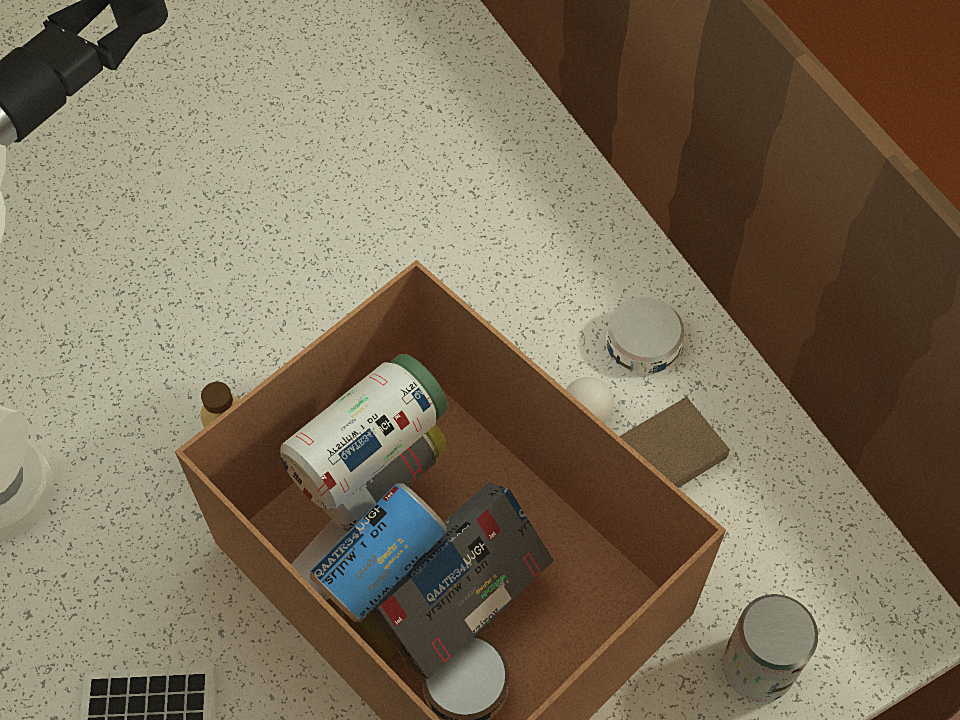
How far away from the viewer does the box near [678, 442] sit? (Unit: cm) approximately 147 centimetres
Where along the depth axis is the can near [769, 647], counting from the camera? (Unit: cm) approximately 126 centimetres
Compare the depth of point [441, 583] and point [14, 337]. Which is farther? point [14, 337]
I'm wondering how far the box near [678, 442] is from point [441, 583]. (Unit: cm) approximately 33 centimetres
